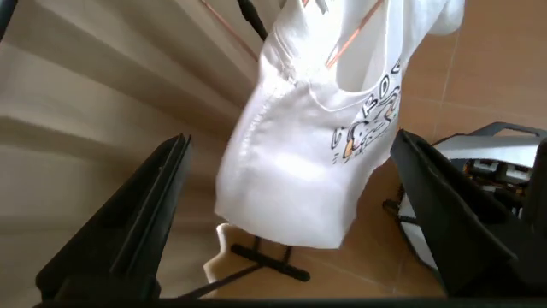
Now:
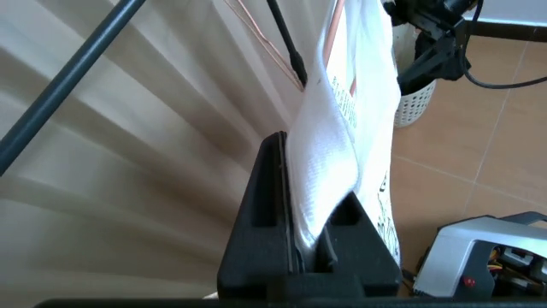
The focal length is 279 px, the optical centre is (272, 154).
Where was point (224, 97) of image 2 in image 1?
[174, 65]
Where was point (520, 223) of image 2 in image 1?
[486, 136]
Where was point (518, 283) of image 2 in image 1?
[487, 189]
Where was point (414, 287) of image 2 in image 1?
[399, 213]
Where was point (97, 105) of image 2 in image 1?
[24, 110]
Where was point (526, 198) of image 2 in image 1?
[489, 108]
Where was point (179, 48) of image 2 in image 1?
[104, 17]
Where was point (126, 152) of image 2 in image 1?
[80, 152]
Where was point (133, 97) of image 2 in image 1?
[66, 89]
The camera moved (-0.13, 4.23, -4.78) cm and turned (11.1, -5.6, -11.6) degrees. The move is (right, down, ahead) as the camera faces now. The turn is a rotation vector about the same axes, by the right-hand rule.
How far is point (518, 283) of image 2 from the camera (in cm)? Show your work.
Same point in image 1: (487, 189)
Lens distortion: small
Without the rotation = (487, 189) rotated by (-11.1, 5.6, 11.6) degrees = (531, 305)
Parallax in y = 305 − 283 = 22 px
Pixels from centre = 305 − 154 = 151 px
Depth = (focal length × move down − pixels from centre × move ahead) ÷ parallax = (279 × 4.23 − 151 × (-4.78)) ÷ 22 = (1180.17 − (-721.78)) ÷ 22 = 1901.95 ÷ 22 = 86.5 cm
